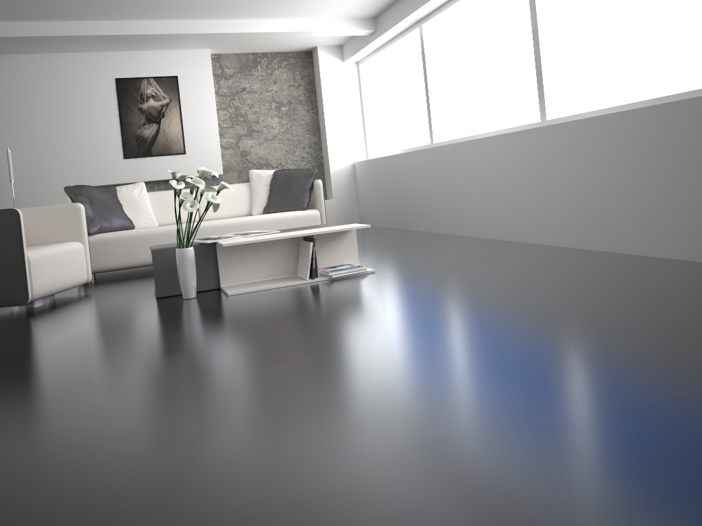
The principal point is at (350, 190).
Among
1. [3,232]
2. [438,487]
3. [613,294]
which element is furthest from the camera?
[3,232]

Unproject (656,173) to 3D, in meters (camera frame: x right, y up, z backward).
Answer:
(1.74, 0.10, -3.43)

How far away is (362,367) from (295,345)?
440 millimetres

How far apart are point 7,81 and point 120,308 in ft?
15.8

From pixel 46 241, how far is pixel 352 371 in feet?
11.1

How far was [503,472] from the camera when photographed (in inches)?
47.8

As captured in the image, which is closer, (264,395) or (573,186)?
(264,395)

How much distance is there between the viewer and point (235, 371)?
6.85 ft

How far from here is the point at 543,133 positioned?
4363 millimetres

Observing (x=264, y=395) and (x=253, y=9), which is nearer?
(x=264, y=395)

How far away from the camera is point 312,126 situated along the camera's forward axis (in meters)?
8.52

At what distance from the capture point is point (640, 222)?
358cm

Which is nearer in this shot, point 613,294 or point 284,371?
point 284,371

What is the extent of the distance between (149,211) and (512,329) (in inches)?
168

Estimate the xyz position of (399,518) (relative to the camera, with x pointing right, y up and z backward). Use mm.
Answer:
(87, -593, -1089)

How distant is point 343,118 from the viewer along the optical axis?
27.5 ft

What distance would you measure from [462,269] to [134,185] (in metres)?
3.49

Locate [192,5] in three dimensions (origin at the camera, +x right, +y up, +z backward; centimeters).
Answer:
(-156, 183, -595)

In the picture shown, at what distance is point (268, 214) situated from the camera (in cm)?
563

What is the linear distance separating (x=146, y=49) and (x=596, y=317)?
6648 millimetres

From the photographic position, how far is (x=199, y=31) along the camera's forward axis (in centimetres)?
648

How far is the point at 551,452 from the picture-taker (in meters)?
1.28

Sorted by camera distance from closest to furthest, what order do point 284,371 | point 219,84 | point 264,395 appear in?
point 264,395 < point 284,371 < point 219,84
